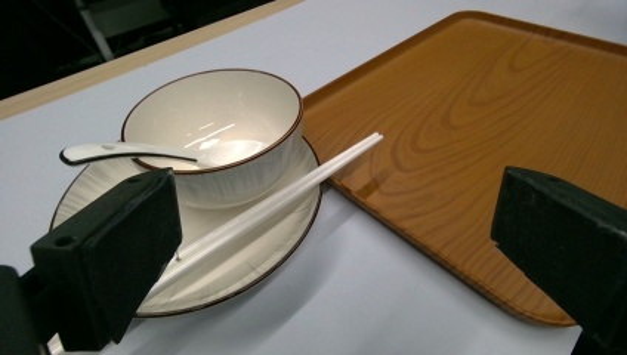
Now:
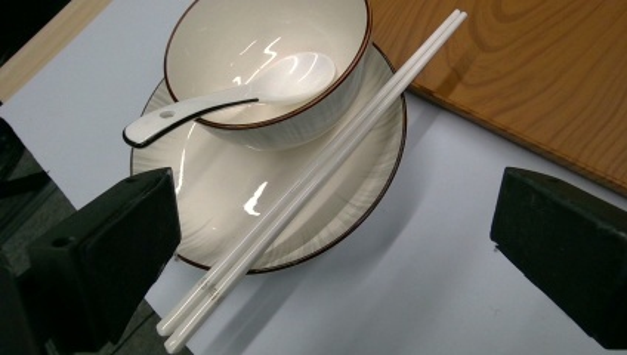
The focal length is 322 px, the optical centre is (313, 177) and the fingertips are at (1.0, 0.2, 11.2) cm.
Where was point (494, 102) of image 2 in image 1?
[401, 210]
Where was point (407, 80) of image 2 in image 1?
[330, 171]
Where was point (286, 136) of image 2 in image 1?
[209, 194]
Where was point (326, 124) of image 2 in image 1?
[246, 193]
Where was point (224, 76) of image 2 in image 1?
[176, 140]
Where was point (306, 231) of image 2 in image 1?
[207, 290]
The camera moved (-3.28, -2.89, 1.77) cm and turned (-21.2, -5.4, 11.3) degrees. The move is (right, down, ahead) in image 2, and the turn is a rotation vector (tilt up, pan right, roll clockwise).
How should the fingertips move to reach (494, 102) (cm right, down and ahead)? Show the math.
Match in image 1: (401, 210)
Lens distortion: small
Corrected for the turn = (401, 210) rotated by (21.2, 5.4, -11.3) degrees = (432, 65)
Parallax in x = 432 - 494 = -62 px
Pixels from centre = 432 - 313 = 119 px
Depth = (focal length * move right - pixels from centre * move ahead) / parallax = (322 * (-3.28) - 119 * 1.77) / (-62) = (-1056.16 - 210.63) / (-62) = -1266.79 / (-62) = 20.4 cm
Right of the camera = (x - centre x) * depth / focal length = (494 - 313) * 20.4 / 322 = 11.5 cm
Down from the camera = (y - centre y) * depth / focal length = (102 - 177) * 20.4 / 322 = -4.8 cm
From the fingertips = (right, down, depth) - fingertips = (11.5, -4.8, 20.4) - (1.0, 0.2, 11.2) = (10.5, -5.0, 9.2) cm
Between the fingers? no
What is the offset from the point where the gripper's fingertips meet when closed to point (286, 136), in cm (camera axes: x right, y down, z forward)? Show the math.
Match in image 1: (209, 194)
Lens distortion: small
Corrected for the turn = (209, 194) rotated by (21.2, 5.4, -11.3) degrees = (232, 91)
Parallax in x = 232 - 286 = -54 px
Pixels from centre = 232 - 313 = -81 px
Depth = (focal length * move right - pixels from centre * move ahead) / parallax = (322 * (-3.28) - (-81) * 1.77) / (-54) = (-1056.16 - (-143.37)) / (-54) = -912.79 / (-54) = 16.9 cm
Right of the camera = (x - centre x) * depth / focal length = (286 - 313) * 16.9 / 322 = -1.4 cm
Down from the camera = (y - centre y) * depth / focal length = (136 - 177) * 16.9 / 322 = -2.2 cm
From the fingertips = (right, down, depth) - fingertips = (-1.4, -2.2, 16.9) - (1.0, 0.2, 11.2) = (-2.4, -2.4, 5.7) cm
Between the fingers? no
